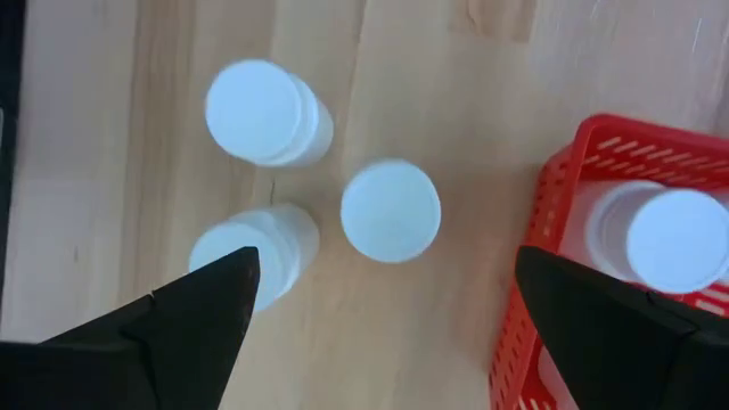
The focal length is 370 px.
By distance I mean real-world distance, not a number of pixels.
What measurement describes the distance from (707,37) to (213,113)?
0.782ft

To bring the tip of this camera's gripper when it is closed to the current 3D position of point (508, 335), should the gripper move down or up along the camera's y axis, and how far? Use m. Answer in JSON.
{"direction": "down", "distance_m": 0.049}

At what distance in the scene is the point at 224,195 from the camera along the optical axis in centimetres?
20.5

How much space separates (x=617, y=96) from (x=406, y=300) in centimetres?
15.4

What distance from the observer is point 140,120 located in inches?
8.08

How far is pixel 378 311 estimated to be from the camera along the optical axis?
205 millimetres

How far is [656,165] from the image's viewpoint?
16.8cm

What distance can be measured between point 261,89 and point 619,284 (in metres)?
0.12

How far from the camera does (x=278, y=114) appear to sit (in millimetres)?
131

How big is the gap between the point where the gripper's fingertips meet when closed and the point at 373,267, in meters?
0.10

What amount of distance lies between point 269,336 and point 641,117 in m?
0.23

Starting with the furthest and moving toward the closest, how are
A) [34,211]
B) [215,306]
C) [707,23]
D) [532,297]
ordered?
[34,211] > [707,23] > [532,297] > [215,306]

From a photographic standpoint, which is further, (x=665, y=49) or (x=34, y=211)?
(x=34, y=211)

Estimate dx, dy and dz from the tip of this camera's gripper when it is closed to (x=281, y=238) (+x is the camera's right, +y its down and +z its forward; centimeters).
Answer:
(-4.4, -0.3, 4.4)

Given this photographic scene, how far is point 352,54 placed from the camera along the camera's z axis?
196mm

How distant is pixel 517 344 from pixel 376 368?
3.13 inches

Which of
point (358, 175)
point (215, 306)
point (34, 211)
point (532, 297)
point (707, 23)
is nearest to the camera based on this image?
point (215, 306)

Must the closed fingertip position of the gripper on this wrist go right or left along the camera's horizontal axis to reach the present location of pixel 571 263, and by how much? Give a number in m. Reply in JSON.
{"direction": "right", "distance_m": 0.041}

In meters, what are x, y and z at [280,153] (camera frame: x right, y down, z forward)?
(-0.030, -0.018, 0.135)

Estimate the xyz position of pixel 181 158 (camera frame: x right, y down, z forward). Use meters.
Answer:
(-0.100, -0.024, 0.205)

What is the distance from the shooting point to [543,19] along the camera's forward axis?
18.9 cm

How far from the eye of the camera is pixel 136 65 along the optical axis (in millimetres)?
203

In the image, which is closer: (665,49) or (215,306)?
(215,306)

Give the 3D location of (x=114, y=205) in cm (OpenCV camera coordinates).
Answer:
(-14.1, 0.2, 20.9)

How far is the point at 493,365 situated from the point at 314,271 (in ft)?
0.36

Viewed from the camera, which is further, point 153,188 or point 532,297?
point 153,188

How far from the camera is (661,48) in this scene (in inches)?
7.35
